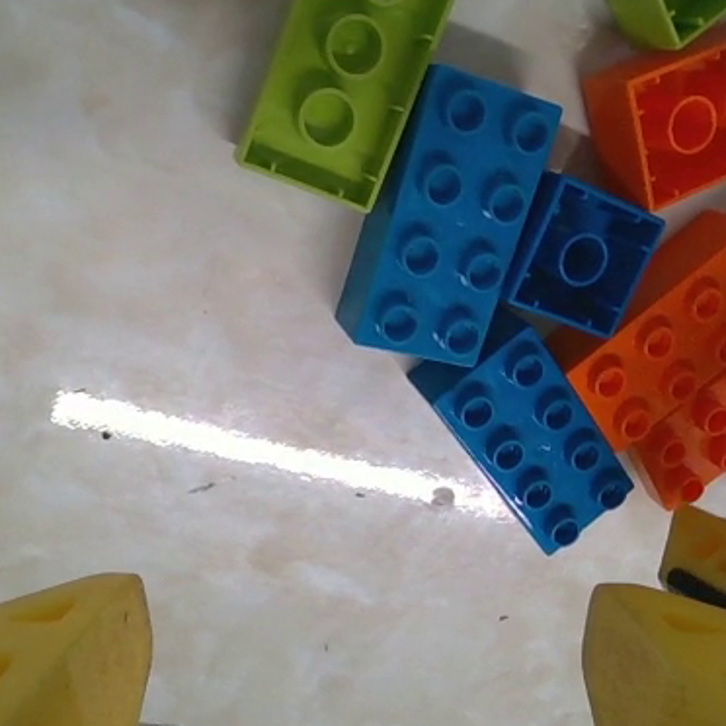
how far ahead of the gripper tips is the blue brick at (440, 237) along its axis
9.5 cm.
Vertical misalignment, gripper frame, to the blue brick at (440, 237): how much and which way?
Up: 1.6 cm.
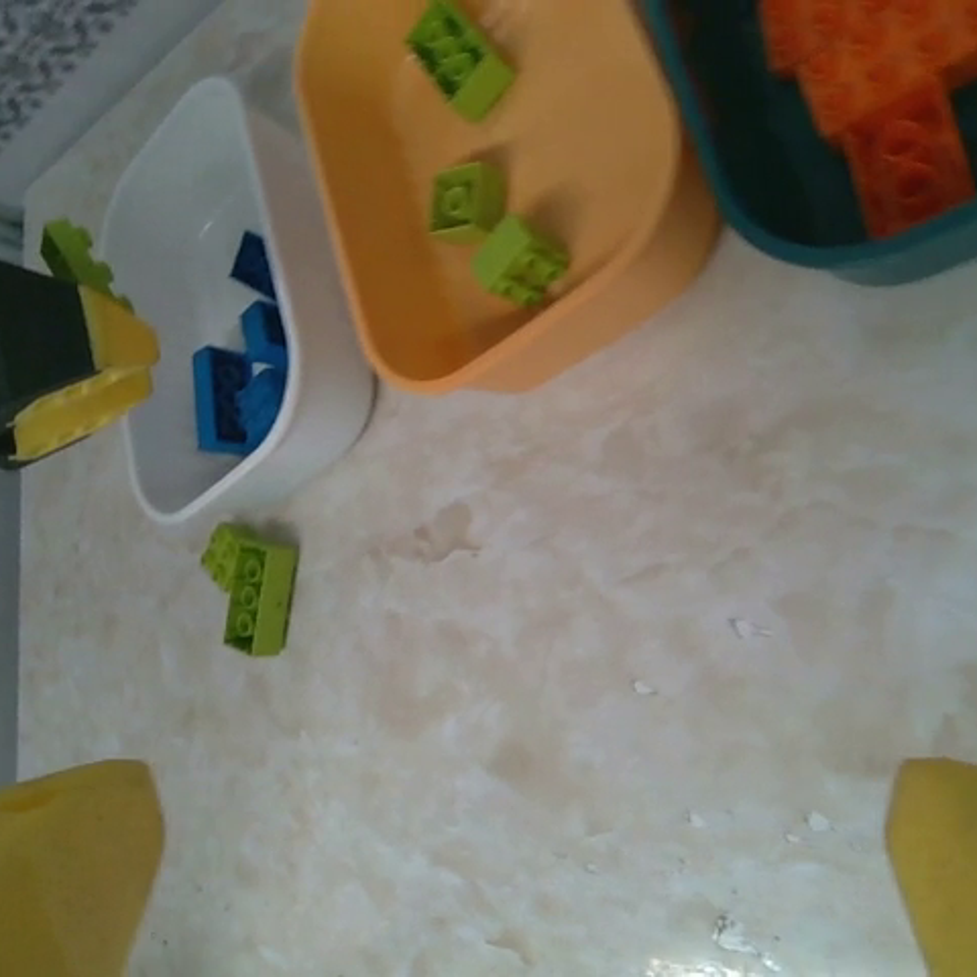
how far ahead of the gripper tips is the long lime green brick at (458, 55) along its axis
37.9 cm.
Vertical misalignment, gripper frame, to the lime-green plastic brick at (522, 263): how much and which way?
Up: 1.2 cm.
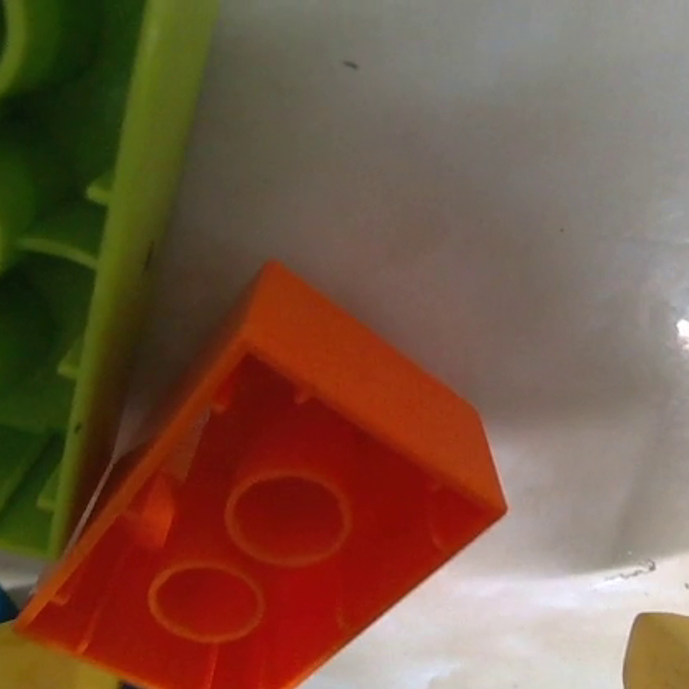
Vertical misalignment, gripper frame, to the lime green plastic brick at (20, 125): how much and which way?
Up: 6.9 cm.
